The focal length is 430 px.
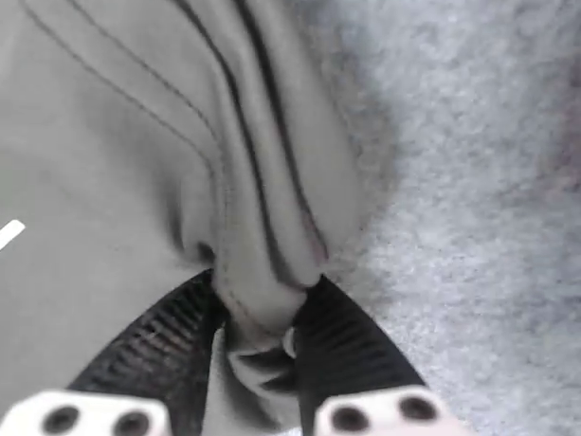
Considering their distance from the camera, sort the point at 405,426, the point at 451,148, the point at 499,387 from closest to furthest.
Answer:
the point at 405,426, the point at 451,148, the point at 499,387

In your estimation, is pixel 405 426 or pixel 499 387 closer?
pixel 405 426

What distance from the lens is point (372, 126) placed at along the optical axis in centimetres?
9.1

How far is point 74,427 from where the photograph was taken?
0.070 m

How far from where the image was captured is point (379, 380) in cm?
8.5

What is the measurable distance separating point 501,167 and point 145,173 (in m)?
0.084

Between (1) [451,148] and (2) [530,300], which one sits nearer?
(1) [451,148]

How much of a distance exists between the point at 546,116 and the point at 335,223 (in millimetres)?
50

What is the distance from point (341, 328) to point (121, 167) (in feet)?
0.217

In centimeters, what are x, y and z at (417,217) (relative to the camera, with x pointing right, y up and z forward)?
(3.1, 0.0, 10.5)

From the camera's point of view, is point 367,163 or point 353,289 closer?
point 367,163

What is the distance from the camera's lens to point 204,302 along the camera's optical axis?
0.109 meters

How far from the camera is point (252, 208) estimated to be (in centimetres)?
10.2

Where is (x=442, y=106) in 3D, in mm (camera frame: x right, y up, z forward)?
(31, 23, 89)

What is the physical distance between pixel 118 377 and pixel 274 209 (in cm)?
4.8

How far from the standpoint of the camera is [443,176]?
0.099 meters

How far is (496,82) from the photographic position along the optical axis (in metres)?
0.086

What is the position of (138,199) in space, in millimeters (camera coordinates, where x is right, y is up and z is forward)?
(-39, 5, 111)

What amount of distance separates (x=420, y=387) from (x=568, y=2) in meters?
0.075

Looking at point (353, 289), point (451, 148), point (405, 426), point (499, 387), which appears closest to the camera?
point (405, 426)

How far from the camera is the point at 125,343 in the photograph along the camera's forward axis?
9.2cm

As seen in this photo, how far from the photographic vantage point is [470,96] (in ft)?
0.288

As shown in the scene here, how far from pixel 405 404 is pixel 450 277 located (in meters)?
0.047
